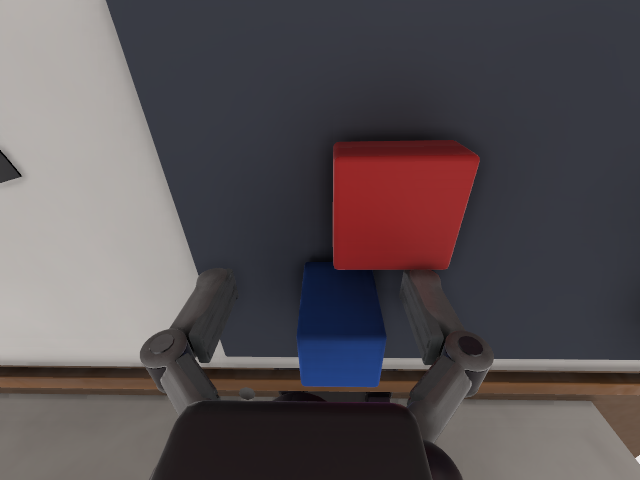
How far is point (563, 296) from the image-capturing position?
0.16 meters

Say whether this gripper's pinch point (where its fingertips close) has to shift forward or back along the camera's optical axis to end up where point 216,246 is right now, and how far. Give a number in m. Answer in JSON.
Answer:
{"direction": "forward", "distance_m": 0.028}

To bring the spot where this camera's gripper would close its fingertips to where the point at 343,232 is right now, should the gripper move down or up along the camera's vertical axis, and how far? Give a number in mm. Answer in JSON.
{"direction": "up", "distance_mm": 20}

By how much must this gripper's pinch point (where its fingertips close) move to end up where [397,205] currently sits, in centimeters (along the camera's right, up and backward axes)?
(2.7, 2.9, 2.4)

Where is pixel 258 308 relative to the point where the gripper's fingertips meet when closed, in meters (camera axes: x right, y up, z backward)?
(-0.037, -0.025, -0.053)

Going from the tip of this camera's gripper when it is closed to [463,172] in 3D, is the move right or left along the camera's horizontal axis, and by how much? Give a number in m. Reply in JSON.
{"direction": "right", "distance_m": 0.047}

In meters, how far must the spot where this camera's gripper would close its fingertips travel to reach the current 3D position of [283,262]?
0.04

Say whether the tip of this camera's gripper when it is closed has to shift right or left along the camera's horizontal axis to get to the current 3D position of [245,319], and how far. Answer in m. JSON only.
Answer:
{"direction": "left", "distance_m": 0.047}

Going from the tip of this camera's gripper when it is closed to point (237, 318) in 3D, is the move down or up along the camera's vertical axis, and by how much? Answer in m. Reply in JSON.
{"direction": "down", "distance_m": 0.032}

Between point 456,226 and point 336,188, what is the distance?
45 millimetres

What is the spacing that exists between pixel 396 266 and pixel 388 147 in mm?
45

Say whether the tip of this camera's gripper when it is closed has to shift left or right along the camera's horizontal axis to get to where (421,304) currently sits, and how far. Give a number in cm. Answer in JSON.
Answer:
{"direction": "right", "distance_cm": 3.6}

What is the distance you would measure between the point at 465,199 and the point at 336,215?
44 millimetres

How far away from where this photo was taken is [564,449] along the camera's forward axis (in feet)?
4.66

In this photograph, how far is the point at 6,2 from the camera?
127mm

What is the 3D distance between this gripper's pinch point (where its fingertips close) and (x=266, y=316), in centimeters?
7.2

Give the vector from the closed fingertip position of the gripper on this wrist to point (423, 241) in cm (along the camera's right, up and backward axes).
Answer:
(3.9, 1.7, 1.6)

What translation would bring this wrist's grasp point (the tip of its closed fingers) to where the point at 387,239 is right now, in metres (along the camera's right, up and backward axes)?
(0.026, 0.018, 0.016)

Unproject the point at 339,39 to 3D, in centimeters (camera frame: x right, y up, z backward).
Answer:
(0.7, 7.0, -9.7)

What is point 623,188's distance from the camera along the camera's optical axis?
4.89 inches
